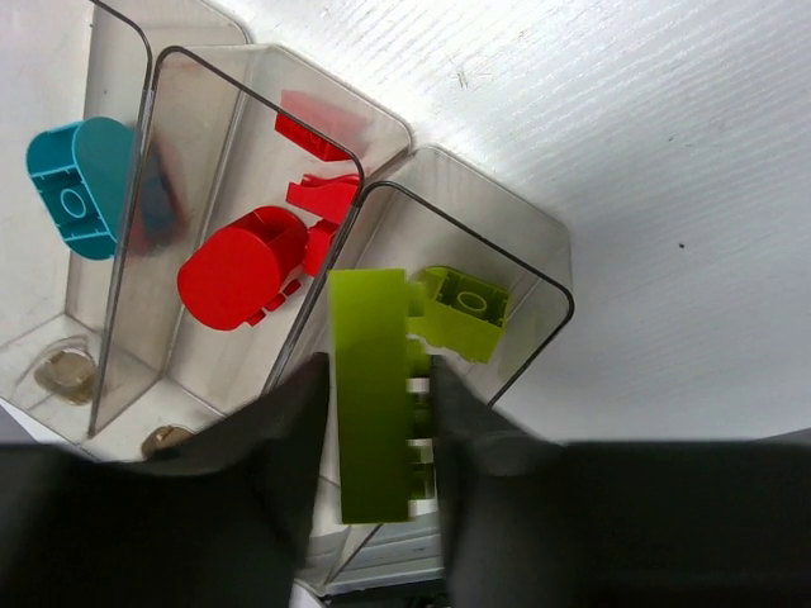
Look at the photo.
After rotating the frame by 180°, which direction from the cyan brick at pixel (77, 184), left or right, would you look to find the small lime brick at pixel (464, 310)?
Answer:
Left.
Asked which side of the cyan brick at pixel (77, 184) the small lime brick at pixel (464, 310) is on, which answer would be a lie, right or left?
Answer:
Left.
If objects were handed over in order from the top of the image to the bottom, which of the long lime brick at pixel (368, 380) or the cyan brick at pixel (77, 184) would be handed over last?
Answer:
The long lime brick.
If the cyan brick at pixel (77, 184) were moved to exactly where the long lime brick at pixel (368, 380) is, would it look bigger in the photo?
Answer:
Yes.
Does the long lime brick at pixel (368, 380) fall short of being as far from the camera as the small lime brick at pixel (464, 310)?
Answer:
Yes.
